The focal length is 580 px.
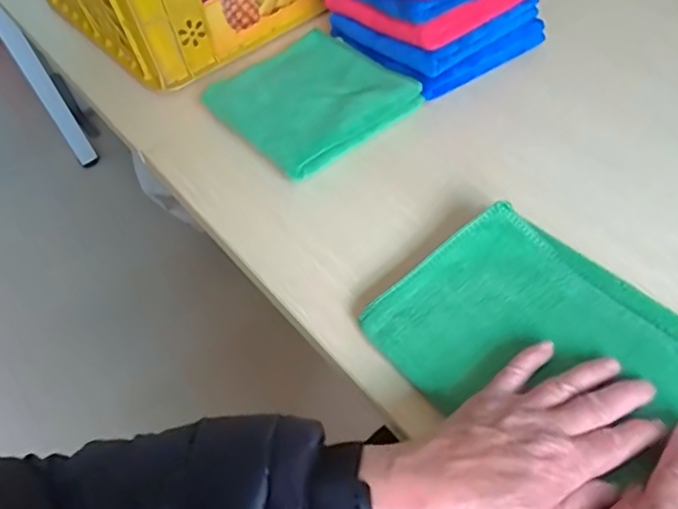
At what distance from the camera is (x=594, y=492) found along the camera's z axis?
1.030 feet

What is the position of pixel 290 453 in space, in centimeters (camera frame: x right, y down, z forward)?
(-2.5, 10.3, 30.1)

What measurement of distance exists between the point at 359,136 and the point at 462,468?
0.35 metres

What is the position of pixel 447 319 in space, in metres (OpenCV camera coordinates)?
(0.078, 0.047, 0.417)

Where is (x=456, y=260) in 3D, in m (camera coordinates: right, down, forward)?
(0.091, 0.005, 0.443)

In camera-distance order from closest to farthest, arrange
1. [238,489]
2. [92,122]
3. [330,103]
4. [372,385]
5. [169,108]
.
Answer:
1. [238,489]
2. [372,385]
3. [330,103]
4. [169,108]
5. [92,122]

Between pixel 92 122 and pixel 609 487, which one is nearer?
pixel 609 487

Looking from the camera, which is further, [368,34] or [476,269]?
[368,34]

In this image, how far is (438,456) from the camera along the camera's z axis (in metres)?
0.31

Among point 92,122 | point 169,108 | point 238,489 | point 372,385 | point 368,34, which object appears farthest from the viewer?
point 92,122

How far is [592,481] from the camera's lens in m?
0.32

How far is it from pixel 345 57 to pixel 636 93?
305 mm

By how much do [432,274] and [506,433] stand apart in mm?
149

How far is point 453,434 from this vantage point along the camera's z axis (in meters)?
0.33

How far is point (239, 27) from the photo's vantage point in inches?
28.54

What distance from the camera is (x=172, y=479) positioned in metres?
0.31

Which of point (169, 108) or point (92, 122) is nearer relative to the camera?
point (169, 108)

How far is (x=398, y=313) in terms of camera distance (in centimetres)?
42.0

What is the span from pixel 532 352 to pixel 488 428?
7.3 centimetres

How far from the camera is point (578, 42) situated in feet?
2.08

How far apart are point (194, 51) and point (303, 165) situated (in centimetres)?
27.3

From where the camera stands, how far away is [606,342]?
0.39 meters

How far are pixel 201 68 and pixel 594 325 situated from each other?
0.55m
